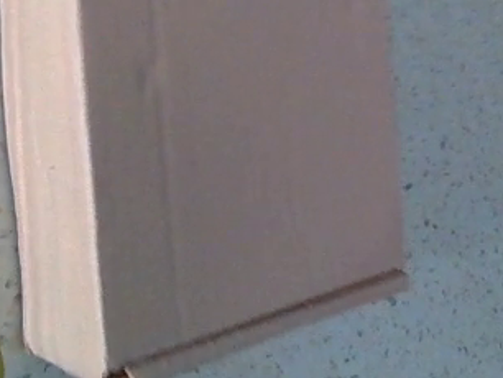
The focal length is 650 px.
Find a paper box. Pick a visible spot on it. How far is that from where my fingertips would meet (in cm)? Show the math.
Where the fingertips would meet: pixel (317, 344), depth ≈ 9.3 cm
Paper box: pixel (224, 50), depth ≈ 15.6 cm
Forward = object depth − fingertip depth = 15.6 − 9.3 = 6.3 cm
Right of the fingertips ≈ -2.2 cm
Down from the fingertips ≈ -4.8 cm
Straight-line distance = √(forward² + right² + down²) = √(6.3² + (-2.2)² + (-4.8)²) = 8.2 cm
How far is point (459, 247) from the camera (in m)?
0.296
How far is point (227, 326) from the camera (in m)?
0.151
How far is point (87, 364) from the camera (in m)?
0.135
